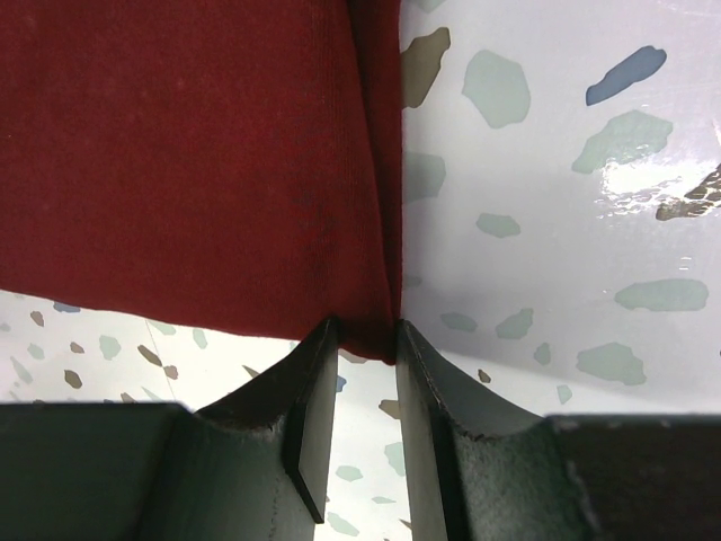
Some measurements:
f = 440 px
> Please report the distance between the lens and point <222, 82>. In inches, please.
around 4.6 in
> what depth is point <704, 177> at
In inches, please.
around 3.9 in
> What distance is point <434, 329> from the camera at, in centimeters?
around 14.7 cm
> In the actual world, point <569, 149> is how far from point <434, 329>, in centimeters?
around 6.8 cm
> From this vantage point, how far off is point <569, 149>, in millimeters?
around 106 mm
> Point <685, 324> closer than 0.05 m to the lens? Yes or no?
no
